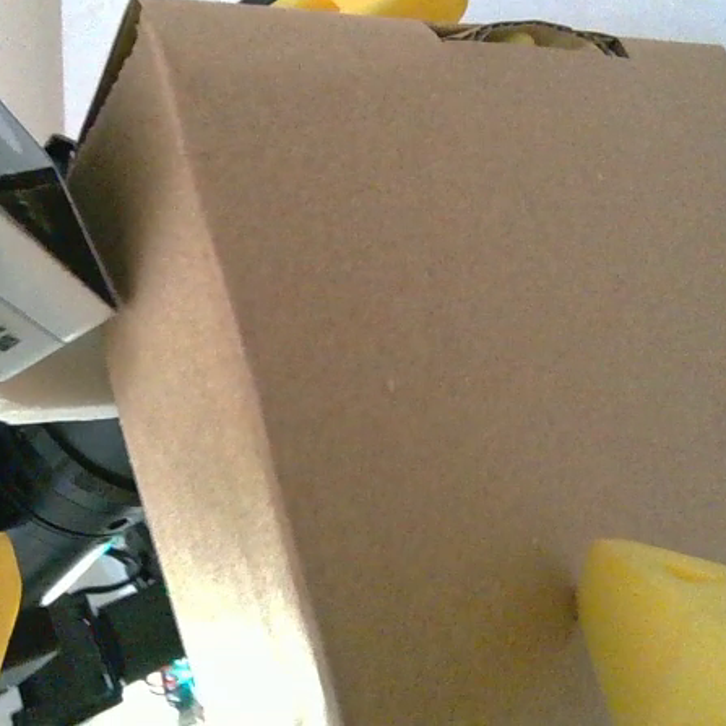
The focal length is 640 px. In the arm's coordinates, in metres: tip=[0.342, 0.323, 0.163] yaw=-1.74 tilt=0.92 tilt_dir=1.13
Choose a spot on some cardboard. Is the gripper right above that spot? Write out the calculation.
Cardboard: pixel (463, 320)
Where the gripper would land: (298, 564)
Offset right in the image ≈ 0.006 m
Offset up in the image ≈ 0.035 m
Image right, in the arm's axes = (cos(yaw), sin(yaw)) = (cos(-1.74), sin(-1.74)) = (-0.168, -0.986)
Image up, in the arm's axes = (-sin(yaw), cos(yaw)) = (0.986, -0.168)
Move = offset right * image right + offset up * image up = 0.006 * (-0.168, -0.986) + 0.035 * (0.986, -0.168) = (0.034, -0.012) m
New position = tip + move = (0.342, 0.323) + (0.034, -0.012) = (0.376, 0.311) m
Distance to move = sqrt(0.034^2 + (-0.012)^2) = 0.036 m
Lined up (within 0.02 m)? 0.036 >= 0.02, so no
